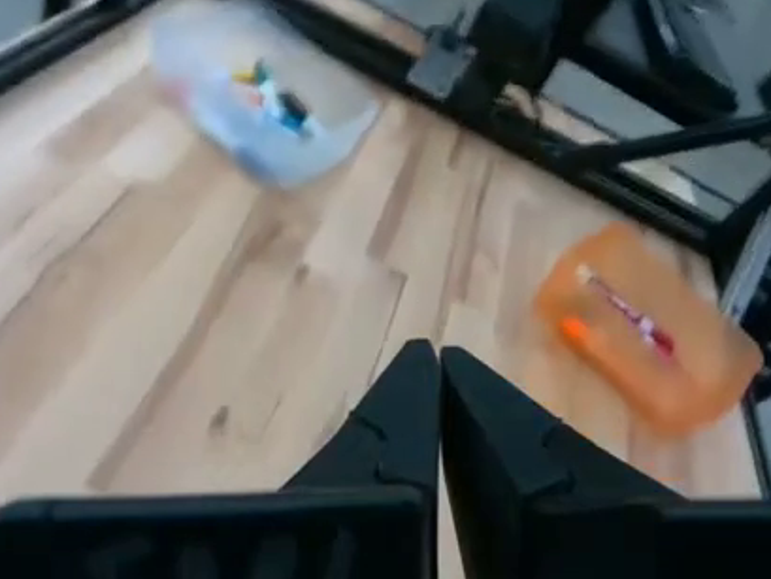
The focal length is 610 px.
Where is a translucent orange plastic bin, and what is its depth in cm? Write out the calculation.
Position in the image: (681, 387)
Edges: (565, 253), (729, 408)
Span in the image = √((729 - 565)² + (408 - 253)²) = 226 px
True span ≈ 19.4 cm
Distance = focal length × true span / span in the image = 610 × 19.4 / 226 = 52.4 cm
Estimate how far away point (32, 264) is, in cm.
39.9
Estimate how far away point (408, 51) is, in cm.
76.9
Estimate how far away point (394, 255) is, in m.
0.544
